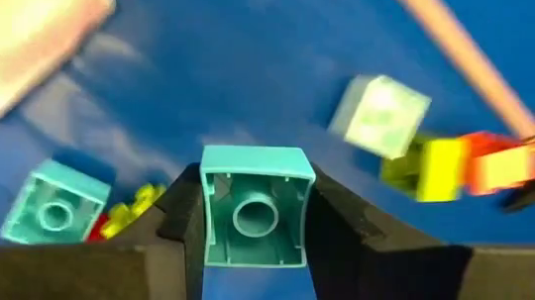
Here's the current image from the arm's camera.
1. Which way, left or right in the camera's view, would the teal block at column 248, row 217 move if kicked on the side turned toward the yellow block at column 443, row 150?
left
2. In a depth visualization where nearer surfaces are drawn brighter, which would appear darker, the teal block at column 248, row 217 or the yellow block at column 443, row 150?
the yellow block
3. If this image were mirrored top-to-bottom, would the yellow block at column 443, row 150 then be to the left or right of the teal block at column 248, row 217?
right
